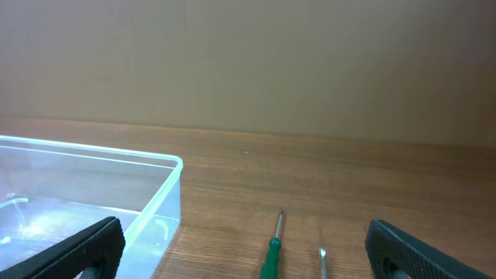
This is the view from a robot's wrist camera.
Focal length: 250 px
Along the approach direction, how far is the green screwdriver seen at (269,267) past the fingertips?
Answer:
The green screwdriver seen at (269,267): 12.5 cm.
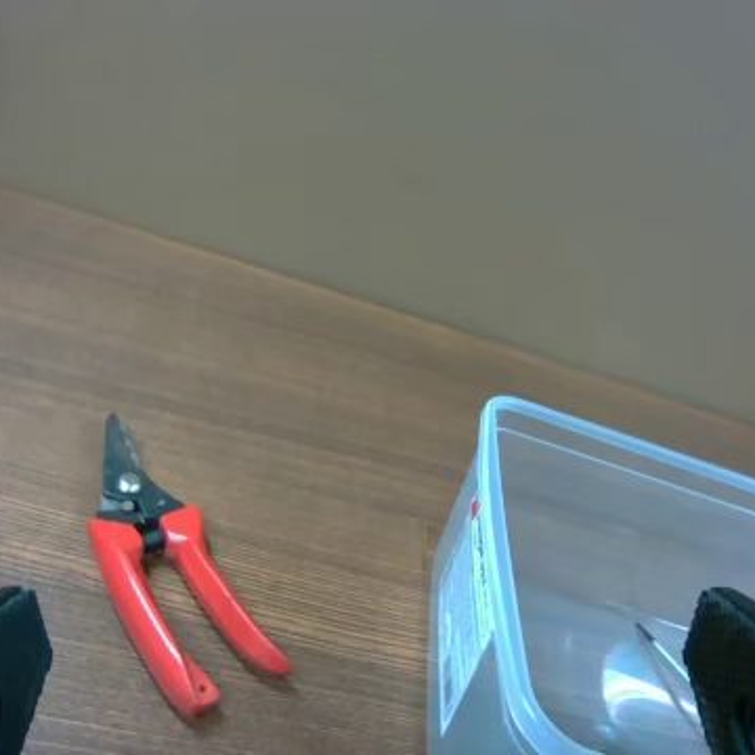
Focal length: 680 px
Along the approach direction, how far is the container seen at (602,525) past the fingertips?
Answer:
The container seen at (602,525): 21.0 cm.
